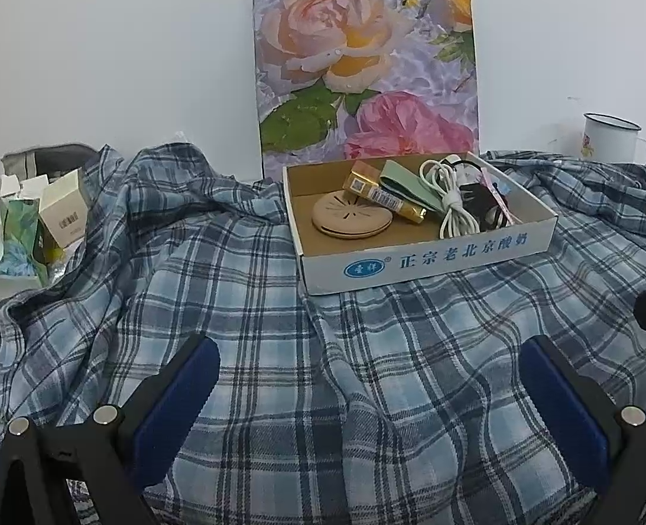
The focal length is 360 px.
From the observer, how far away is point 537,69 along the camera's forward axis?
0.455 metres

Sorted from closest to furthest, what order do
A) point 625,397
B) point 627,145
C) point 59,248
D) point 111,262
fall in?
point 625,397 < point 111,262 < point 59,248 < point 627,145

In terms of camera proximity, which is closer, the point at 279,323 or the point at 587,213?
the point at 279,323

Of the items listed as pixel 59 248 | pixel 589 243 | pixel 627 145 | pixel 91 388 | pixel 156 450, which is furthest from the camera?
pixel 627 145

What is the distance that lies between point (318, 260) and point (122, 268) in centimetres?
18.4

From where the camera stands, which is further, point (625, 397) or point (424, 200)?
point (424, 200)

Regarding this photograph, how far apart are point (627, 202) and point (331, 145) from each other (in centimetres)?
38.9

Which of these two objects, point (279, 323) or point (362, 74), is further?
point (362, 74)

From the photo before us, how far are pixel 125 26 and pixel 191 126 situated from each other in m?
0.190

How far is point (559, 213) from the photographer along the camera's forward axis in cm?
35.4

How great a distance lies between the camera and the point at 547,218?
0.294 meters

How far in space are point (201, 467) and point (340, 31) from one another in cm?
46.6

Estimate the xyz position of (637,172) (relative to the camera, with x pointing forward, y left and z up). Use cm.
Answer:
(38.3, -47.1, 12.8)

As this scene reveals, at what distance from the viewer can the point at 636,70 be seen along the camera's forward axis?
44.1 cm

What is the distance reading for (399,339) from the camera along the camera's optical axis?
0.239 m

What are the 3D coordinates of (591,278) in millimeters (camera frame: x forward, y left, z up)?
(251, -229, -19)

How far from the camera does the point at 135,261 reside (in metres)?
0.318

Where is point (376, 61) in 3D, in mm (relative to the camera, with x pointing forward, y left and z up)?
(404, -62, 253)

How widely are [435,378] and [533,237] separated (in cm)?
17.2

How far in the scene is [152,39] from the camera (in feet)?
1.300

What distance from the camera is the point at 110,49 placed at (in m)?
0.393

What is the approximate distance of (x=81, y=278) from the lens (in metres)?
0.286

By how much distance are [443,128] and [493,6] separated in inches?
8.97
